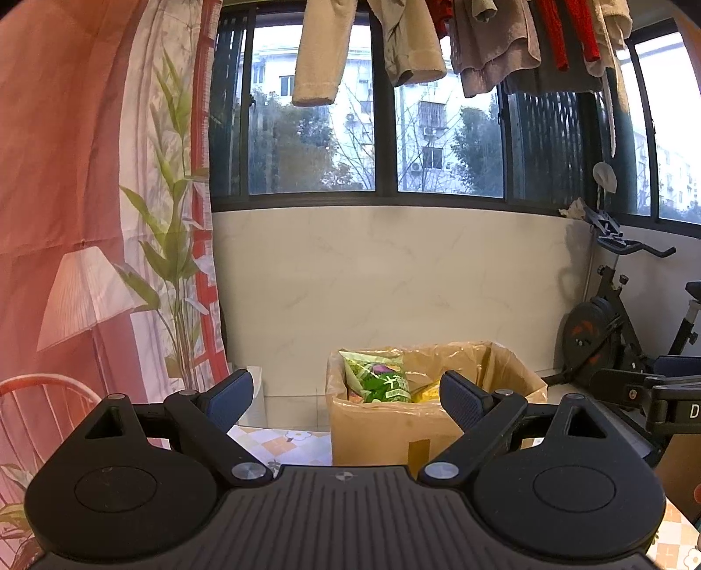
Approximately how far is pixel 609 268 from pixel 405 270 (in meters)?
1.106

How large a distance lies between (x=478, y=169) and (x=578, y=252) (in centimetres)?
81.4

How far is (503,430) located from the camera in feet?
0.239

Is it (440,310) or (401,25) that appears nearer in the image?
(401,25)

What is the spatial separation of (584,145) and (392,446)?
2.376 m

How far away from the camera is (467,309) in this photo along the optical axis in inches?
65.23

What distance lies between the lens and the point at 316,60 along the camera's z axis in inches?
41.61

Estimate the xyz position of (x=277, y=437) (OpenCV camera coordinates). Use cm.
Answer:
(-14.5, 30.0, 64.7)

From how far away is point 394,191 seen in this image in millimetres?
1633

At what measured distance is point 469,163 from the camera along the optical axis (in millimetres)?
1625

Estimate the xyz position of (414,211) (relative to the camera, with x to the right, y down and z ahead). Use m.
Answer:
(0.335, -0.415, 1.530)

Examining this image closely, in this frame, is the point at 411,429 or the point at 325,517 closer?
the point at 325,517

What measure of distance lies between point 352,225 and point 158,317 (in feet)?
3.558

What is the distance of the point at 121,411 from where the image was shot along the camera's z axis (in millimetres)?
75

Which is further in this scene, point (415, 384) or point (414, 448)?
point (415, 384)

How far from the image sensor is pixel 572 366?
1.530 m

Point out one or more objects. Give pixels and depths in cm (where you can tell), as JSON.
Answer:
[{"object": "printed cloth backdrop", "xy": [88, 197], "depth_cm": 36.5}, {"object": "table", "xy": [285, 443], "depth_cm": 62.7}, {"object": "wide window", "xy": [376, 118]}, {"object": "white marble-look wall", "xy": [394, 280], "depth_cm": 159.1}]

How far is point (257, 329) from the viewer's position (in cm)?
157.7
